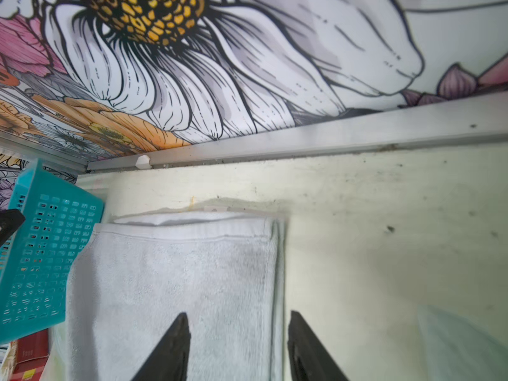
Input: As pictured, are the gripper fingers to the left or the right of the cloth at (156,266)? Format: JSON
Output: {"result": "right"}
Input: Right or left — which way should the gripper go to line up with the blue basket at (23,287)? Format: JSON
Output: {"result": "left"}
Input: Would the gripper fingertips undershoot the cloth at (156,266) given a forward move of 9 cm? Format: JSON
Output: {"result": true}
